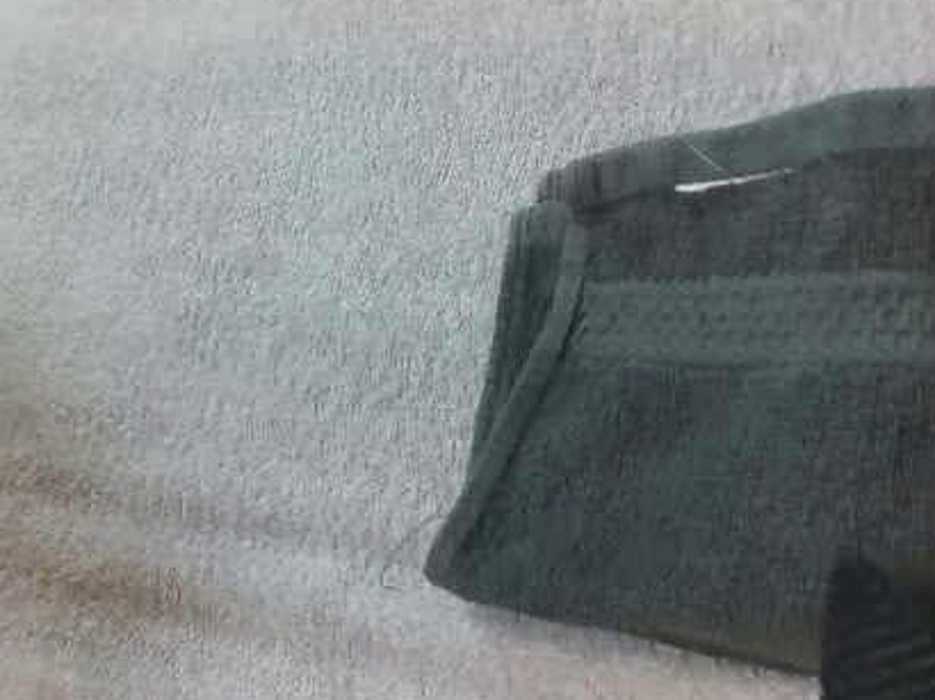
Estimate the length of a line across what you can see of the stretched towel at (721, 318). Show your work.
Real size ≈ 14.9 cm
Endpoints: (714, 651), (725, 131)
Apparent size = √((725 − 714)² + (651 − 131)²) = 520 px
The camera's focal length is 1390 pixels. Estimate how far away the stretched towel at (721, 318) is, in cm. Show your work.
Distance from the camera = focal length × real size / apparent size = 1390 × 14.9 / 520 = 39.8 cm
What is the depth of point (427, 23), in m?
0.504
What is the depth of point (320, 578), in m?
0.452
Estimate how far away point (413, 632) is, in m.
0.426
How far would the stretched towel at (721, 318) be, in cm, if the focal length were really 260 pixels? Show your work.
Distance from the camera = focal length × real size / apparent size = 260 × 14.9 / 520 = 7.5 cm
